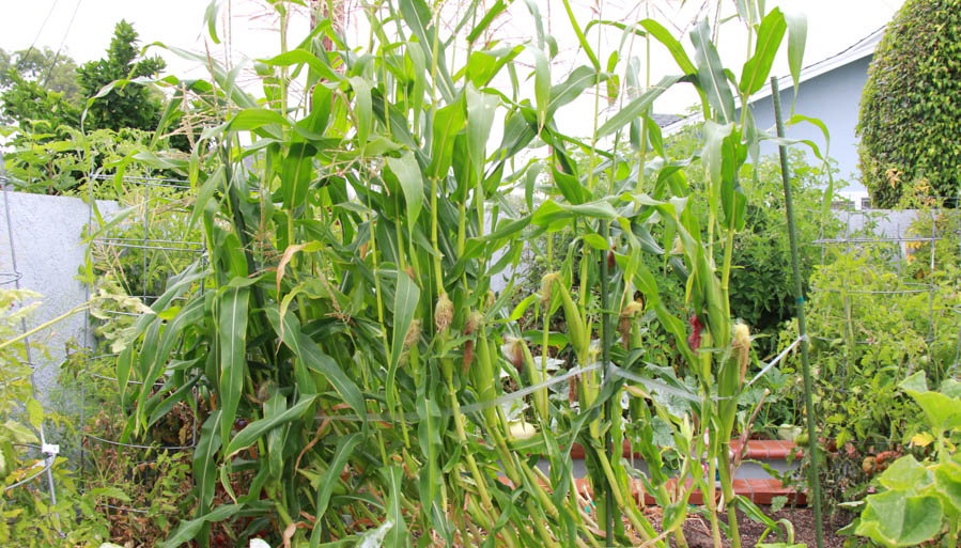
Operator: Looking at the picture, what's the actual width of the green corn leaf at (232, 354) (feet)? Answer in JSON.
Robot: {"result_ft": 0.2}
Operator: What depth would a depth sensor at the camera report for the green corn leaf at (232, 354) (feet)? Answer in JSON.
Robot: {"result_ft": 7.2}
